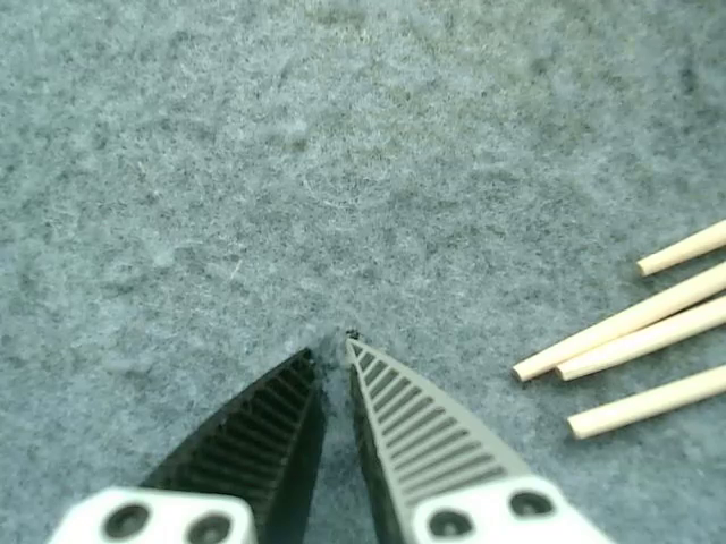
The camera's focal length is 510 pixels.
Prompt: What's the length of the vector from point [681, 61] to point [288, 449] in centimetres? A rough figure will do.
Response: 13 centimeters.

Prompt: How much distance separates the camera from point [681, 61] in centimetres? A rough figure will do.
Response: 13 centimeters.

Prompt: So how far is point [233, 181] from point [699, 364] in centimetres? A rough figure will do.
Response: 13 centimeters.

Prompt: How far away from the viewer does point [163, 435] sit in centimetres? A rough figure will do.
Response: 14 centimeters.

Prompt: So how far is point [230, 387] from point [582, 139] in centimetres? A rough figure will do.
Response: 11 centimeters.

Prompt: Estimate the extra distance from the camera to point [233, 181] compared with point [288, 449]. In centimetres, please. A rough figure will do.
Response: 4 centimeters.

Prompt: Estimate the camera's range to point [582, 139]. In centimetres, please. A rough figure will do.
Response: 13 centimeters.

